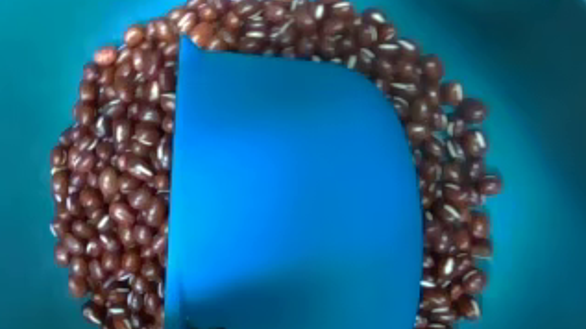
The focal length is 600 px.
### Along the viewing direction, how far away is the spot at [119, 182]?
roughly 17.5 cm

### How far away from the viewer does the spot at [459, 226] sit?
roughly 18.2 cm

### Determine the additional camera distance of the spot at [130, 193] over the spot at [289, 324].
roughly 7.2 cm

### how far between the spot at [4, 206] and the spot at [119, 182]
roughly 3.4 cm

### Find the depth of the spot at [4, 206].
roughly 16.2 cm

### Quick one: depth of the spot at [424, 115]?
roughly 17.7 cm

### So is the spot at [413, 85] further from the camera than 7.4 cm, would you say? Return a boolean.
true

